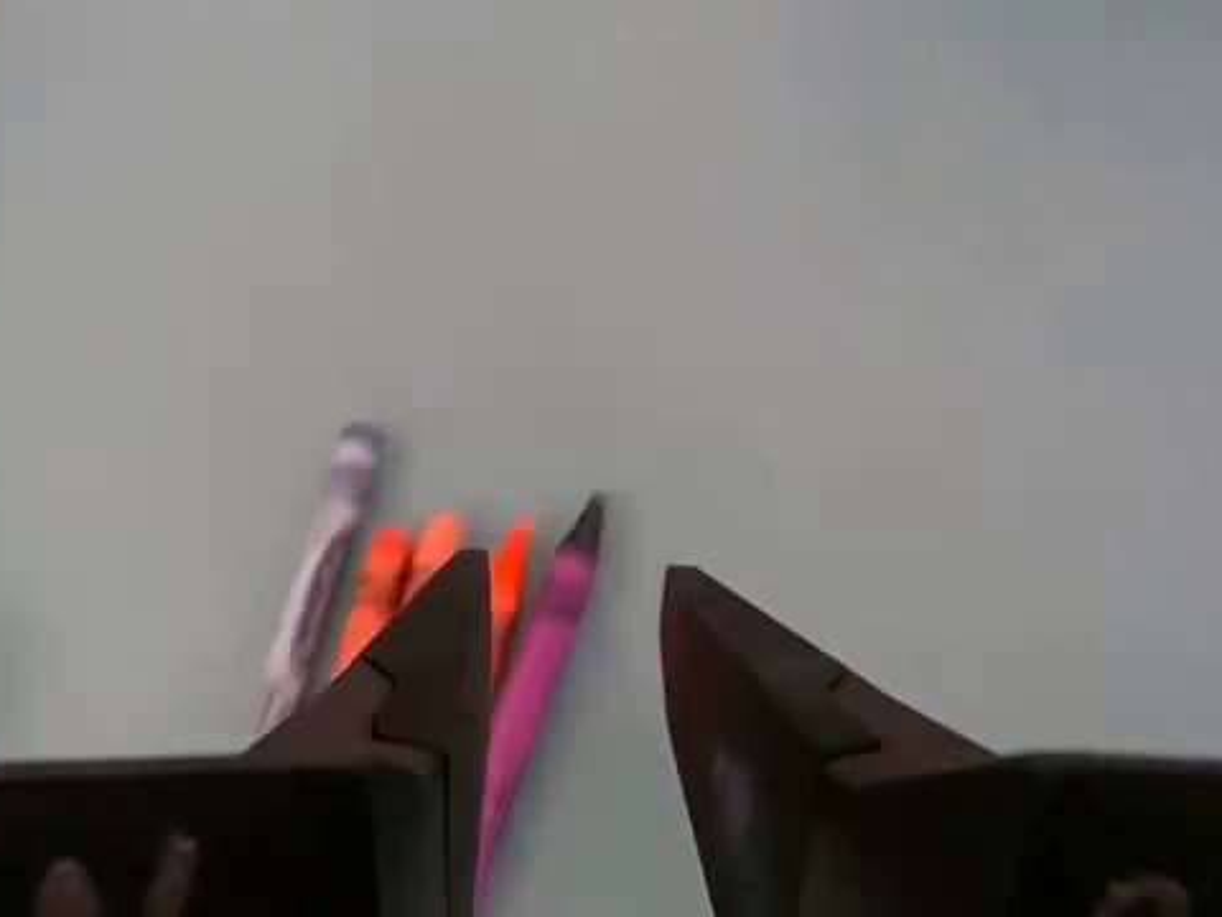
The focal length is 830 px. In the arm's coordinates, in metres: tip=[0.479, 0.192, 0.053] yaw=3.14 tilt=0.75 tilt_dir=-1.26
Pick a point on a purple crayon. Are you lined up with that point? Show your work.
Purple crayon: at (540, 655)
Where the gripper would land if lowered vertically: (626, 641)
Error right in the image ≈ -0.014 m
Error up in the image ≈ -0.003 m
Image right, in the arm's axes = (cos(yaw), sin(yaw)) = (cos(3.14), sin(3.14)) = (-1.000, 0.002)
Image up, in the arm's axes = (-sin(yaw), cos(yaw)) = (-0.002, -1.000)
Move = error right × image right + error up × image up = -0.014 × (-1.000, 0.002) + (-0.003) × (-0.002, -1.000) = (0.014, 0.003) m
Goal = tip + move = (0.479, 0.192) + (0.014, 0.003) = (0.493, 0.195) m
Distance to move = √(0.014² + 0.003²) = 0.014 m
Lined up (within 0.02 m)? 0.014 < 0.02, so yes
